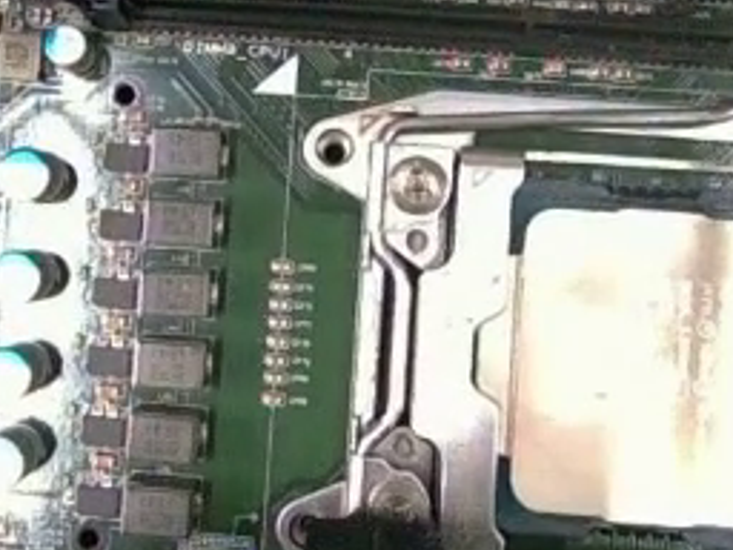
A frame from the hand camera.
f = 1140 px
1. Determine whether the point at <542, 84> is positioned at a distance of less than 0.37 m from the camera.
yes
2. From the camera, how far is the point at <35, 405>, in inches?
6.8 in
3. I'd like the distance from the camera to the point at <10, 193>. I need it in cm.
16.4 cm
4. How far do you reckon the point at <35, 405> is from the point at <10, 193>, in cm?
3.3 cm
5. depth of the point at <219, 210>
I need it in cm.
17.0 cm
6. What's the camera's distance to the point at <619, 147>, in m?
0.168 m
